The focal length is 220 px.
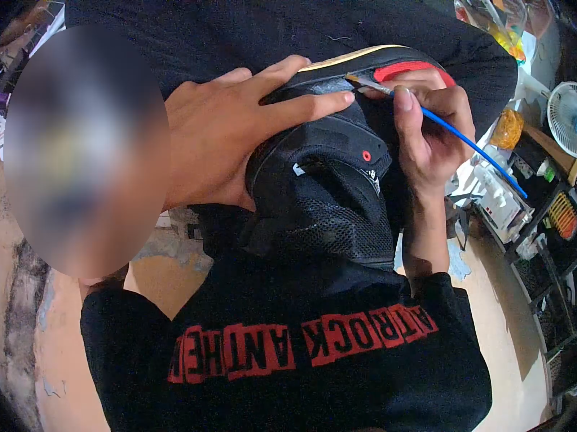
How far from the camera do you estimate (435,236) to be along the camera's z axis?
24.4 centimetres

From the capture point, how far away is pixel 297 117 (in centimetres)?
13.8

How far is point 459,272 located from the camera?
0.581 meters

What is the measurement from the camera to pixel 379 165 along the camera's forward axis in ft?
0.561

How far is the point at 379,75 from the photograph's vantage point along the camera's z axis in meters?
0.149

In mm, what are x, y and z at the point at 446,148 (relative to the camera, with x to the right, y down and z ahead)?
(119, -51, 130)

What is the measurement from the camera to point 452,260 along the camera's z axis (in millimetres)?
625

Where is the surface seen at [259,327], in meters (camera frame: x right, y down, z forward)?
(-0.026, 0.100, 0.179)

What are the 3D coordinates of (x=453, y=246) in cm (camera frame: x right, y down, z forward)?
(63.6, 12.1, 67.3)

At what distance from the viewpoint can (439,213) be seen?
0.220 m

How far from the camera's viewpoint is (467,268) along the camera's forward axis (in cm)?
60.3

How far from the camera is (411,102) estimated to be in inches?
4.51
